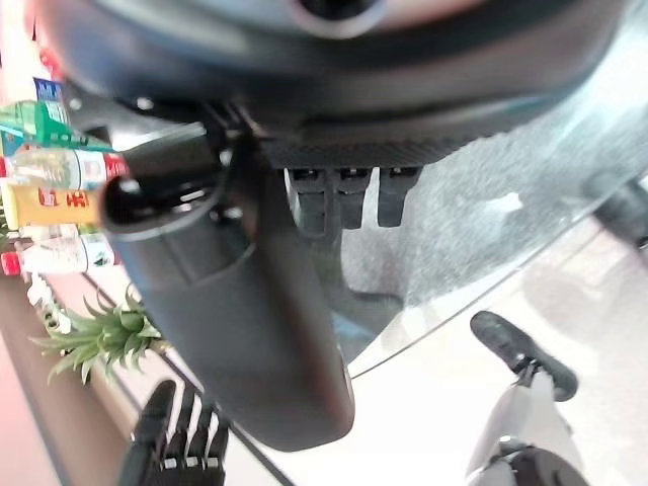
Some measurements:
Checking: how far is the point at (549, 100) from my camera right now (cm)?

5.1 cm

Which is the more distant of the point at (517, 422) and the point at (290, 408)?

the point at (517, 422)

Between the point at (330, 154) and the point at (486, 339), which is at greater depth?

the point at (486, 339)

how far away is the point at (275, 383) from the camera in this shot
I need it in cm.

7.0 cm

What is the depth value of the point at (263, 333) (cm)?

6.0 cm

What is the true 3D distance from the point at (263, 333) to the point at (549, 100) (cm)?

6.5 cm

